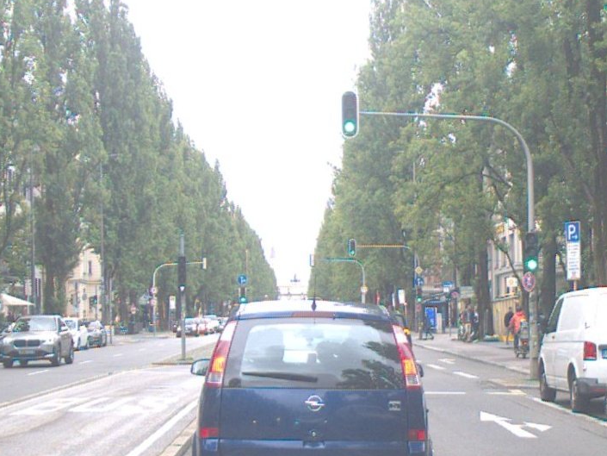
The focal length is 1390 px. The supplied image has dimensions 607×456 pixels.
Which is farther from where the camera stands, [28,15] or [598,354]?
[28,15]

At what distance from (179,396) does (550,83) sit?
24297mm

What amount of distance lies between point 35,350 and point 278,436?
37.7m

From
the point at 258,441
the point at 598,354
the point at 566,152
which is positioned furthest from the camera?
the point at 566,152

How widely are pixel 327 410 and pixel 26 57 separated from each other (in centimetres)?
6840

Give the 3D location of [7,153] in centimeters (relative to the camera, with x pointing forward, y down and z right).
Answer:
(7349, -371, -1554)

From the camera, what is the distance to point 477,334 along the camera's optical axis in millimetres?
72289

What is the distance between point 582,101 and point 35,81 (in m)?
41.2

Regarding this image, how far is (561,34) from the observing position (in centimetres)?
5052

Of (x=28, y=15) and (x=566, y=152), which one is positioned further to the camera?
(x=28, y=15)

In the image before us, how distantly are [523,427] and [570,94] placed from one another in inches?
1309

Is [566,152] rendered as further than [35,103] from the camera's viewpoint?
No

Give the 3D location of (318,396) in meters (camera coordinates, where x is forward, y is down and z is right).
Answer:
(8.93, 1.04, 0.10)

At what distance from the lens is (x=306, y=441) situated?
8.86 metres

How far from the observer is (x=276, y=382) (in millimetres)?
9121

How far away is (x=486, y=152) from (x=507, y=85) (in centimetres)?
1079

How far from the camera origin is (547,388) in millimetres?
25575

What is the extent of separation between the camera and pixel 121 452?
46.6 ft

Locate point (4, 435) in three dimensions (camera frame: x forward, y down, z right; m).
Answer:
(16.26, 2.32, -3.50)

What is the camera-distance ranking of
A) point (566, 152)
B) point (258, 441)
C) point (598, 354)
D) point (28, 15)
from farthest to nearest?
1. point (28, 15)
2. point (566, 152)
3. point (598, 354)
4. point (258, 441)

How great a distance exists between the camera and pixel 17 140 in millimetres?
77949

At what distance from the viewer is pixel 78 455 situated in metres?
14.2

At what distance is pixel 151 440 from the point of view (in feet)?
51.2
